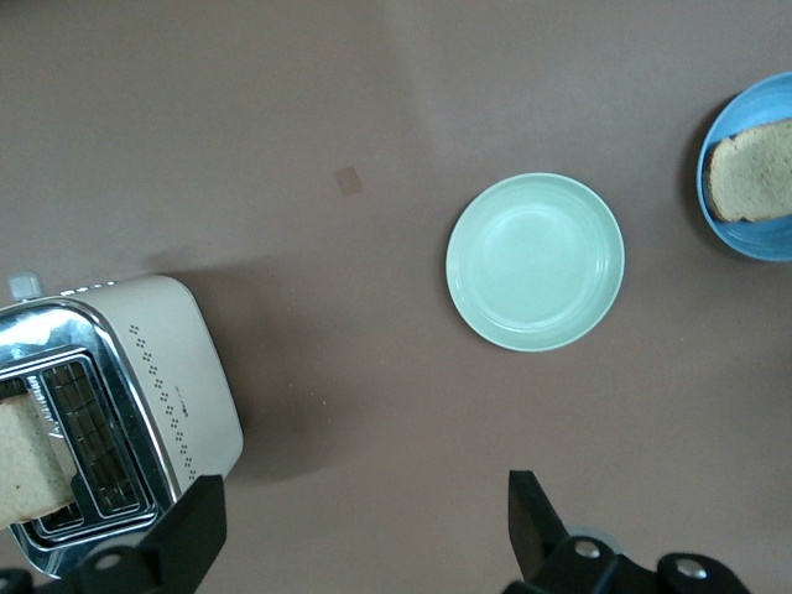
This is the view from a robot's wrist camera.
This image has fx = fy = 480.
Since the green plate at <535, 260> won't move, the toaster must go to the right in the image to meet it.
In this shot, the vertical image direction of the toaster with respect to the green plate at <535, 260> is down.
